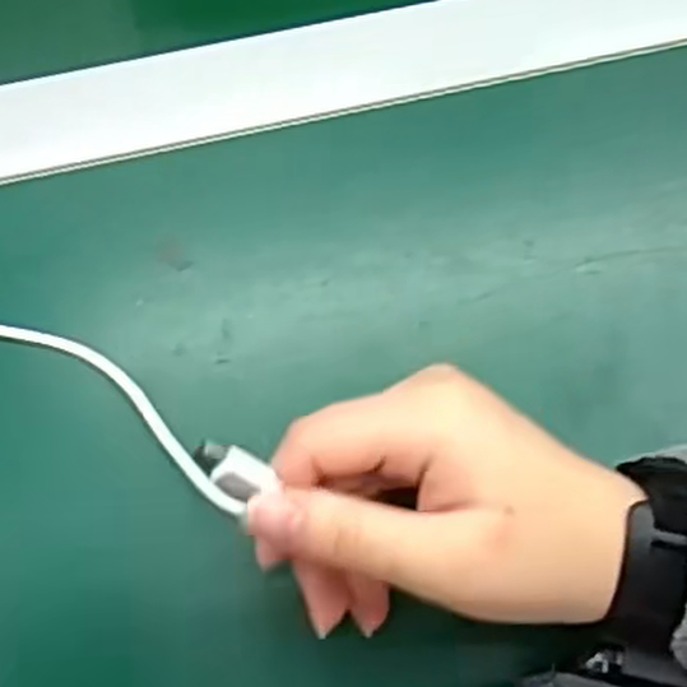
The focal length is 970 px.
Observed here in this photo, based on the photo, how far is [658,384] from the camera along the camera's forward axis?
340mm

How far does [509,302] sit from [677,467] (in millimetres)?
86

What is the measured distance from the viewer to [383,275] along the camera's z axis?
0.349m

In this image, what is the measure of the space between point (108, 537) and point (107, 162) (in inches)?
8.63

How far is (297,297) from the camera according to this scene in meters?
0.347

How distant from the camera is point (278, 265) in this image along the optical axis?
35.2 centimetres

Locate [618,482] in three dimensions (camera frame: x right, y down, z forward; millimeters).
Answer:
(77, 38, 277)

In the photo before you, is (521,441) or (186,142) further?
(186,142)

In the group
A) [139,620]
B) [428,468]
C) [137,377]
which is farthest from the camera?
[139,620]

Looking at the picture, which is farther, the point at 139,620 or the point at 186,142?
the point at 139,620

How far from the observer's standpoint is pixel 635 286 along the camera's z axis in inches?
13.63

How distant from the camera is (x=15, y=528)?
18.96 inches

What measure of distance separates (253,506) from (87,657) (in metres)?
0.276

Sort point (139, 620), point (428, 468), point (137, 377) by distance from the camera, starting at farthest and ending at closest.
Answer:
point (139, 620) > point (137, 377) > point (428, 468)

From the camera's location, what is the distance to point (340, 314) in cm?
34.4

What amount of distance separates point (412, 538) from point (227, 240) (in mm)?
147

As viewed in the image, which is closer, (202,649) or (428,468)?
(428,468)

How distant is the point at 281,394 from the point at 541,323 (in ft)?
0.308

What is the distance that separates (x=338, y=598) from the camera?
289 millimetres

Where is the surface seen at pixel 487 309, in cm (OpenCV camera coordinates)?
(5.0, -1.3, 34.1)

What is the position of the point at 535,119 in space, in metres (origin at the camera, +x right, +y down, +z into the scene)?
(0.071, -0.084, 0.360)

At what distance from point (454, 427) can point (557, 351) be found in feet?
0.308

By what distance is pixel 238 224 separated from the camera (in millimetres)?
358
